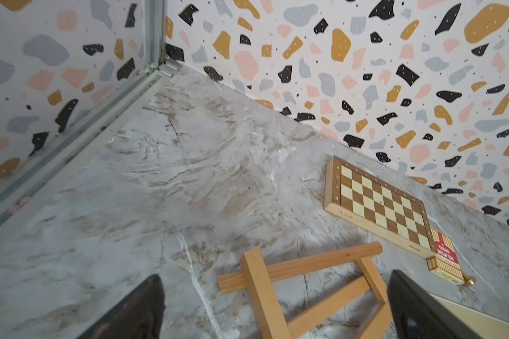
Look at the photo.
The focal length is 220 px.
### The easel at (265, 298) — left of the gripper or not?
Yes.

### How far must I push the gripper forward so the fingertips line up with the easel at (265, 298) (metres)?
About 0.095 metres.

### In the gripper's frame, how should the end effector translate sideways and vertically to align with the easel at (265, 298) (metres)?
Left 0.014 metres, down 0.163 metres.

